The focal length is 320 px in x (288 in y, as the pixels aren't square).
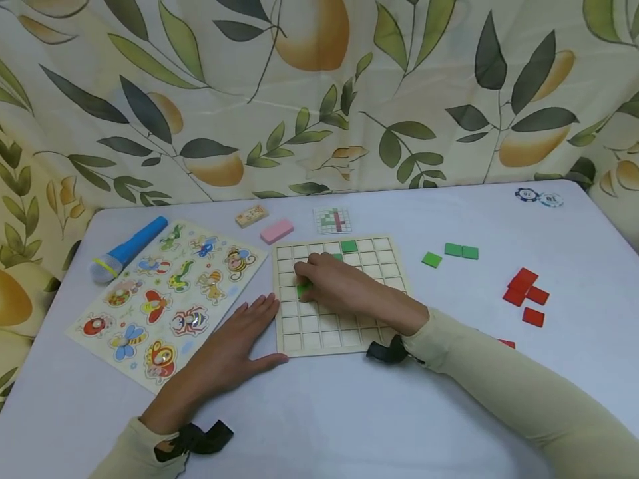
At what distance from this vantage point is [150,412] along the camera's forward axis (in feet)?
1.21

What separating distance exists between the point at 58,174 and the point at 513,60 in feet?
2.49

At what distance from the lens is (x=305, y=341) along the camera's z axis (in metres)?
0.48

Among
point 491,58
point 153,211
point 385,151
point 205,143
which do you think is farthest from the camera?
point 153,211

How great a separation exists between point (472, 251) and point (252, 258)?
38.4 centimetres

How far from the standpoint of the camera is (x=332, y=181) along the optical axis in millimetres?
642

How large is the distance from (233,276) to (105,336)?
228 mm

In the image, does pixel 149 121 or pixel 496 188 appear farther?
pixel 496 188

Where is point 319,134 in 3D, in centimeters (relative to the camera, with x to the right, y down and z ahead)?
(-0.1, -19.6, 53.8)

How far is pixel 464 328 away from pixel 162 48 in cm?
52.8

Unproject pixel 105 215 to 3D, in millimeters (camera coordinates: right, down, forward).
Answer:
(-458, -57, 639)

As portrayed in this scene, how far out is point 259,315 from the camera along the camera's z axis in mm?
489

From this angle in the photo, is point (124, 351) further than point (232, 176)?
No

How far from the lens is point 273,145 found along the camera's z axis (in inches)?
21.48

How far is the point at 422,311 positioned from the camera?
417 millimetres

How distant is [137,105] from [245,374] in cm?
46.4

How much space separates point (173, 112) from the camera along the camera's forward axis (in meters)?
0.47

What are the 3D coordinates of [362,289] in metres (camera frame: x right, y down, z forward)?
(0.055, 0.073, 0.427)

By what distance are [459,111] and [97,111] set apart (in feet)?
1.84

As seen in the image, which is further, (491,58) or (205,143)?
(205,143)

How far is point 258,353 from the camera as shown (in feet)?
1.51

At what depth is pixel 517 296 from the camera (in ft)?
1.74

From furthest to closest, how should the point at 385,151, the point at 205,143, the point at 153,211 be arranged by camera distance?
the point at 153,211 → the point at 385,151 → the point at 205,143
